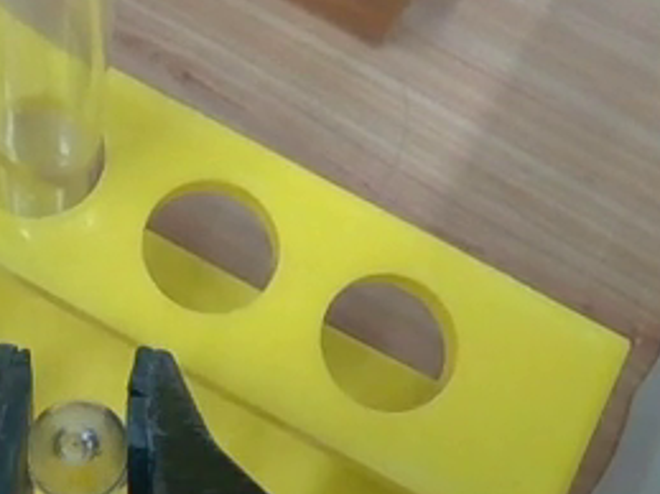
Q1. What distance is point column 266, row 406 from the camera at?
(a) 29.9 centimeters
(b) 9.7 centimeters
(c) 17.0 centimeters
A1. c

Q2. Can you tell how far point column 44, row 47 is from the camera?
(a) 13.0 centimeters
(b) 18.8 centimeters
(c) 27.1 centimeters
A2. a

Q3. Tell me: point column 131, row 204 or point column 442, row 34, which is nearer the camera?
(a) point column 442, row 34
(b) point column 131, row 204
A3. b

